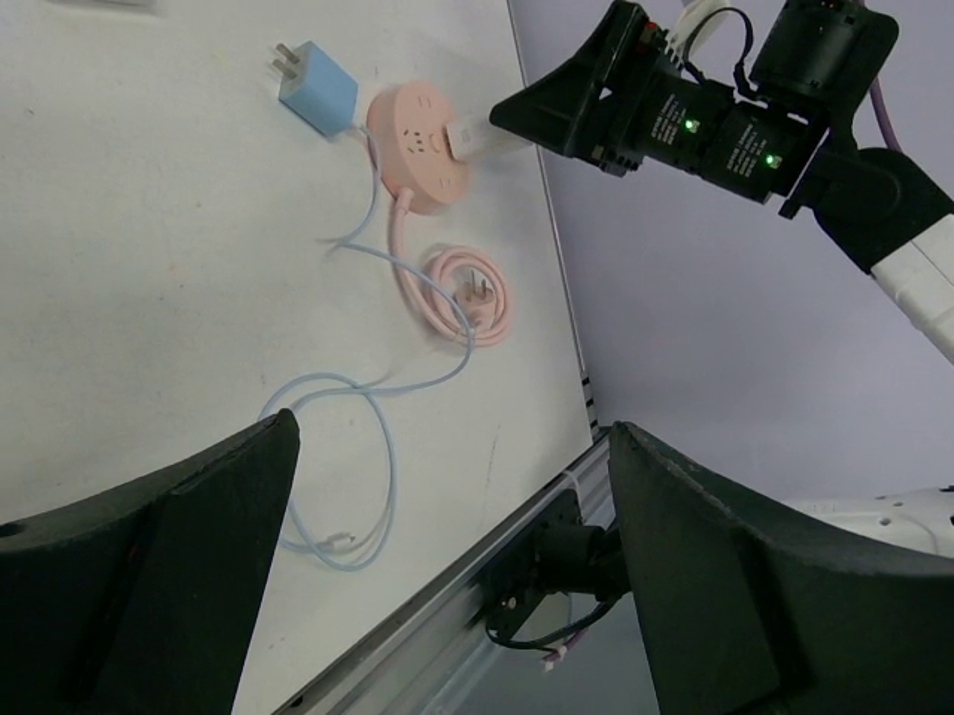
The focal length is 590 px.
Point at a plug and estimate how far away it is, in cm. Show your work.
Position in the image: (318, 90)
Opposite edges: (294, 112), (337, 62)
Size in the image = sqrt((337 - 294)**2 + (112 - 62)**2) = 66 px
Real size ~ 4.5 cm
Distance from the camera = focal length * real size / size in the image = 590 * 4.5 / 66 = 40.2 cm
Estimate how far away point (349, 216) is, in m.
0.42
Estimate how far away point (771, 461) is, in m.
0.72
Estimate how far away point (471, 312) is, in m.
0.53
